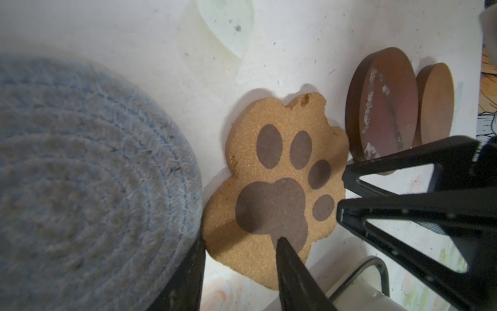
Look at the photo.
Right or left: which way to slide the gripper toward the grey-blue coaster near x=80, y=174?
left
